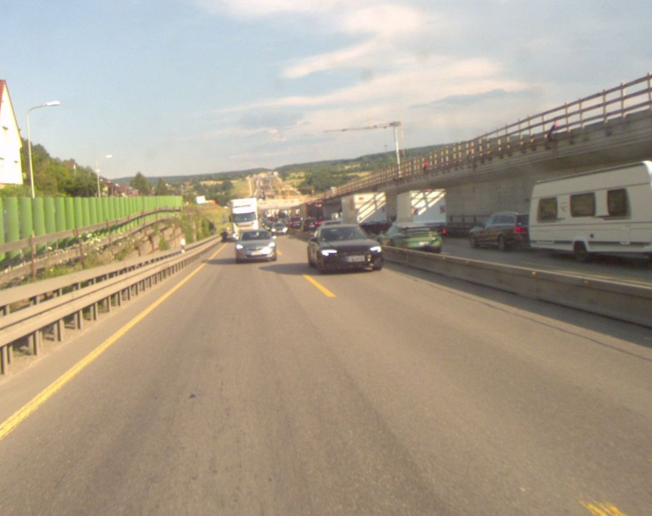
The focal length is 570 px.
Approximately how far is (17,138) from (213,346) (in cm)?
4803

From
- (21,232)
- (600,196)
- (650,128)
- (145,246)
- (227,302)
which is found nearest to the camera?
(21,232)

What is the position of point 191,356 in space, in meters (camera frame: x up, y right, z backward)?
(-1.29, -1.82, -7.35)

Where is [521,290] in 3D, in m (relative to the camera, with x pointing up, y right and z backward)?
(-0.58, 3.44, -11.16)

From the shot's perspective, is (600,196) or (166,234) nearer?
(600,196)

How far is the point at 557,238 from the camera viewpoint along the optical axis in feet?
61.0

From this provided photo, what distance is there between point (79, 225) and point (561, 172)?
25.2 meters

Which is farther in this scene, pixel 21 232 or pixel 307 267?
pixel 307 267

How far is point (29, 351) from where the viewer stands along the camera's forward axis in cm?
687

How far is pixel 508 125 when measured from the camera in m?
33.7

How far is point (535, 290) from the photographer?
34.7 feet

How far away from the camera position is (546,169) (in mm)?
31815

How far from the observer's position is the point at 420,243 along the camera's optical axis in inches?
855

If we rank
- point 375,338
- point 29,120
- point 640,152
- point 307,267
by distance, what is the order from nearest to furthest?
point 375,338, point 307,267, point 640,152, point 29,120

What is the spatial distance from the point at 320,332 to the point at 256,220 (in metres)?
46.1

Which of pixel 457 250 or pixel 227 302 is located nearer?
pixel 227 302

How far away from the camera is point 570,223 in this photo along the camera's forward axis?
1789 centimetres

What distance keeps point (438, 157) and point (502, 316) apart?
37.4m

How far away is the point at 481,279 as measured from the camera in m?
13.0

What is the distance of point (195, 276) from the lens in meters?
20.0

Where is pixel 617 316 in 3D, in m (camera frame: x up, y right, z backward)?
(-0.79, 3.88, -8.60)

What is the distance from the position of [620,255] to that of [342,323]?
368 inches

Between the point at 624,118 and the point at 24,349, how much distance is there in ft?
79.4
